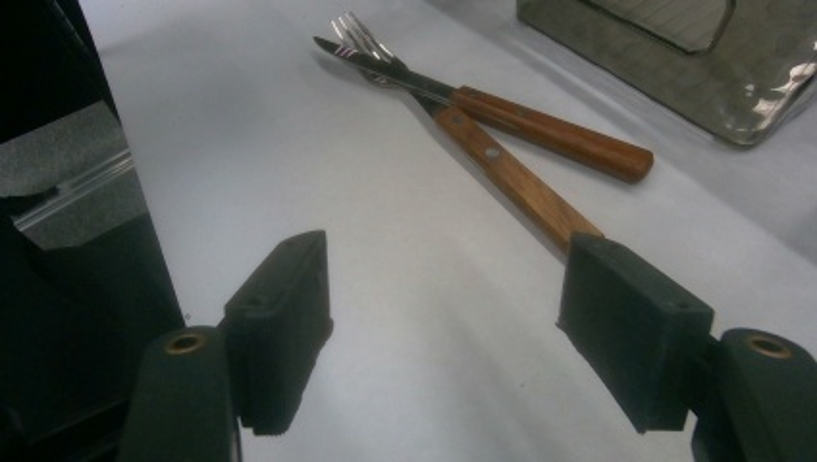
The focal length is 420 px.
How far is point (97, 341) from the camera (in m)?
0.213
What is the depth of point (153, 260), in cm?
26.8
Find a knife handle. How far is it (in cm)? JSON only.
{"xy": [617, 158], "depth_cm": 18.0}
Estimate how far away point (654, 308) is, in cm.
7.0
